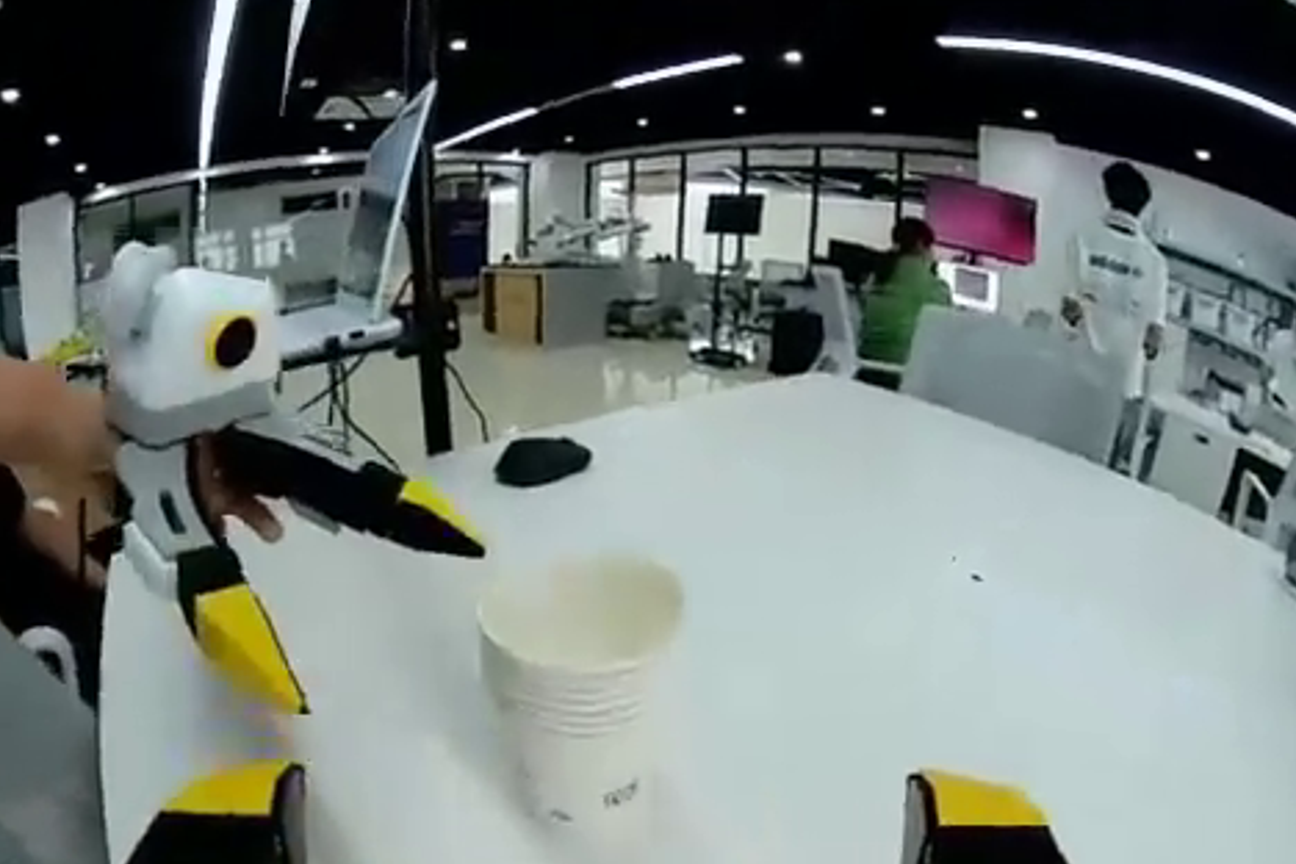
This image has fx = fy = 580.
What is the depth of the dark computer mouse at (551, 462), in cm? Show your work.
Real span ≈ 8.9 cm
Endpoints: (499, 462), (588, 462)
Span in the image = 588 − 499 = 89 px
Depth = focal length × real span ÷ span in the image = 580 × 8.9 ÷ 89 = 58.0 cm
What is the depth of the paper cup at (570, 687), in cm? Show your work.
Real span ≈ 5.6 cm
Endpoints: (482, 671), (645, 701)
Span in the image = √((645 − 482)² + (701 − 671)²) = 166 px
Depth = focal length × real span ÷ span in the image = 580 × 5.6 ÷ 166 = 19.6 cm
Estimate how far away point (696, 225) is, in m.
5.202
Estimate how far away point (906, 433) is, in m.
0.785
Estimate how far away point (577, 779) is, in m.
0.200
